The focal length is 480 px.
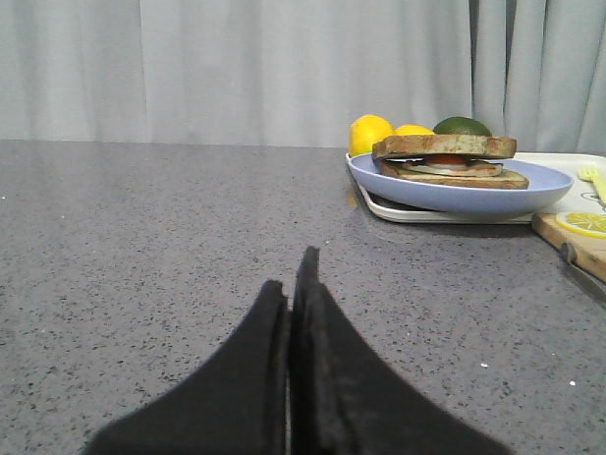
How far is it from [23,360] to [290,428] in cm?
21.7

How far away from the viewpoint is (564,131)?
0.798m

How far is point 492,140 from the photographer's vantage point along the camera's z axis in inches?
19.13

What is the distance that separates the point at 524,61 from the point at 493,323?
0.588 metres

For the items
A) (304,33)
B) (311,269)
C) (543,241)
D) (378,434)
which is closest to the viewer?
(378,434)

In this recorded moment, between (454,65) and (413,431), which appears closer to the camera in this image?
(413,431)

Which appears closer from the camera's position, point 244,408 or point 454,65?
point 244,408

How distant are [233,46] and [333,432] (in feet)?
2.401

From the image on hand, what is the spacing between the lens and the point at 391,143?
484 mm

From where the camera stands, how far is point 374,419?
66 mm

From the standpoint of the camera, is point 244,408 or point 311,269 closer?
point 244,408

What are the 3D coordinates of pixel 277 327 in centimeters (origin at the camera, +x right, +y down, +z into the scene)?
(-0.5, 2.1, 10.2)

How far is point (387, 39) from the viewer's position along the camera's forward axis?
0.731 m

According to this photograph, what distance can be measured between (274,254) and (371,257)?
0.261 ft

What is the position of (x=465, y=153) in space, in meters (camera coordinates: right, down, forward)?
(0.165, -0.075, 0.490)

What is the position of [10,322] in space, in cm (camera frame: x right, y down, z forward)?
(-17.7, 5.8, 29.6)

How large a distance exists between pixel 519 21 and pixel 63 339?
2.455 feet

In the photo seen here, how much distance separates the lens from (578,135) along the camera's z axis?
80.3cm

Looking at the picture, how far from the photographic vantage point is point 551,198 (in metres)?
0.438

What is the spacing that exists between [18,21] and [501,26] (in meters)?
0.722

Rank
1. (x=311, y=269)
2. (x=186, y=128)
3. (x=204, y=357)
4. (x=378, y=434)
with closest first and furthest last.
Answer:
(x=378, y=434) → (x=311, y=269) → (x=204, y=357) → (x=186, y=128)

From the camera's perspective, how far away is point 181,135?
2.541 ft

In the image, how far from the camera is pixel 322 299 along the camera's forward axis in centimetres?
10.7
